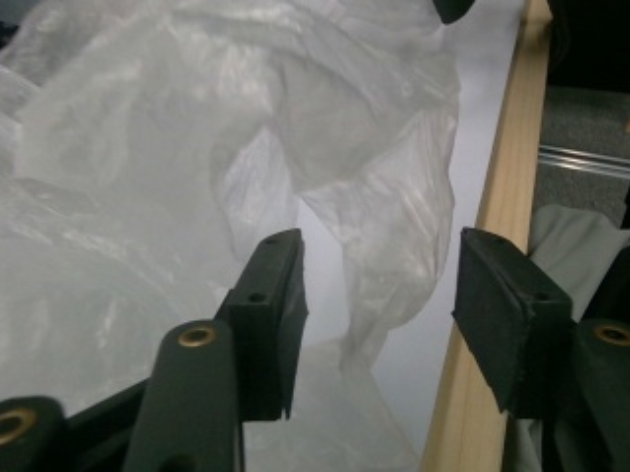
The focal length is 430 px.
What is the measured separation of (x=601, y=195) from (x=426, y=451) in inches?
43.98

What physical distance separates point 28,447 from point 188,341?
24 millimetres

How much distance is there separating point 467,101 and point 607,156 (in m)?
1.113

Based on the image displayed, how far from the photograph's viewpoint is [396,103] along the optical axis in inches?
9.86

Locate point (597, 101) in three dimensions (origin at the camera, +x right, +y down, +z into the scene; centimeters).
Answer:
(88.3, -42.2, 127.6)

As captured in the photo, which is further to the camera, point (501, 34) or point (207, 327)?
point (501, 34)

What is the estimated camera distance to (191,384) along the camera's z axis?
6.1 centimetres

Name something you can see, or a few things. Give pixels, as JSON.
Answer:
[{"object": "bag", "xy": [119, 148]}]

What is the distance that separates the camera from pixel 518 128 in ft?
0.829

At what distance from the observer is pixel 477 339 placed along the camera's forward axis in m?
0.088

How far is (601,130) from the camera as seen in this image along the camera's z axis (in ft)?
3.879

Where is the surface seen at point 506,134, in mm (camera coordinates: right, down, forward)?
(115, -61, 248)

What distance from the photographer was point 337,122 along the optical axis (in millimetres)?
240

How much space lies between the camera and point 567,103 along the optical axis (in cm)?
127.2

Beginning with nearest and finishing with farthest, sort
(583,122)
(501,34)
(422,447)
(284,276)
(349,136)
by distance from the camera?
(284,276)
(422,447)
(349,136)
(501,34)
(583,122)

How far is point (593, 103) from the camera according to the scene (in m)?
1.267

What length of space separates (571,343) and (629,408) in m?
0.016
